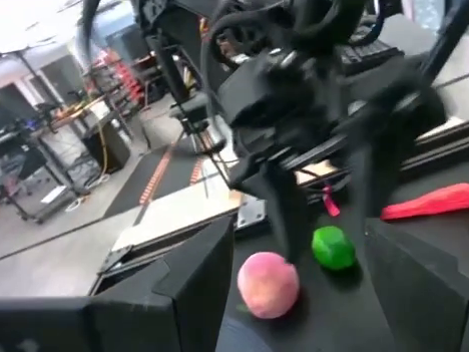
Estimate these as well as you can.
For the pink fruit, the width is 7.3 centimeters.
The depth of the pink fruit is 37.1 centimeters.
